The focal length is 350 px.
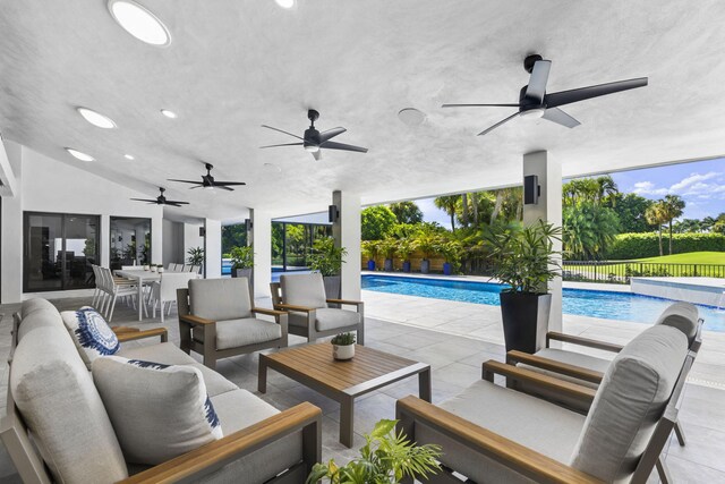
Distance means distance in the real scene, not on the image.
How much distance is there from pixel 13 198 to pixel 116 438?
10.3 metres

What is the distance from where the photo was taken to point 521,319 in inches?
147

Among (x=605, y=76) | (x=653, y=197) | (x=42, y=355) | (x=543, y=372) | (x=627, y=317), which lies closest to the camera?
(x=42, y=355)

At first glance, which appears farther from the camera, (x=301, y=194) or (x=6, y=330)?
(x=301, y=194)

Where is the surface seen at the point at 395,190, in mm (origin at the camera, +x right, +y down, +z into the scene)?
(682, -1040, 7145)

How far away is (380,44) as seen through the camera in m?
2.84

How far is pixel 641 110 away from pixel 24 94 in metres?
7.86

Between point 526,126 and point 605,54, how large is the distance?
1156 mm

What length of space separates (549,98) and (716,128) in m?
2.52

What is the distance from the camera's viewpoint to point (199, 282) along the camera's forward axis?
3.65m

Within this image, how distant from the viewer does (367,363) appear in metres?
2.62

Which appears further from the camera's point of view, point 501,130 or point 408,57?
point 501,130

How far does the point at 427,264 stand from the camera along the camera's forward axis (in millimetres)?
15320

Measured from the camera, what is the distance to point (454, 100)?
3.45m

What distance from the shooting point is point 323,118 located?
165 inches

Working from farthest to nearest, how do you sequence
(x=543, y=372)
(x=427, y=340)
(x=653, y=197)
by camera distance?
(x=653, y=197)
(x=427, y=340)
(x=543, y=372)

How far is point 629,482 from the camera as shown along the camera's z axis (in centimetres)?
104

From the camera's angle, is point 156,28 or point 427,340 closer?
point 156,28

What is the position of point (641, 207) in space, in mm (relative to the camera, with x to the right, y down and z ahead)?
(13467, -1639, 16891)

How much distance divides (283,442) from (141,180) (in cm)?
921

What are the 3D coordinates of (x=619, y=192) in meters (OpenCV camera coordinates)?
(12.95, -2.52, 17.67)

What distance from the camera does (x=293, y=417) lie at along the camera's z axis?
1442 mm

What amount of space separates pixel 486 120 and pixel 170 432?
3857mm
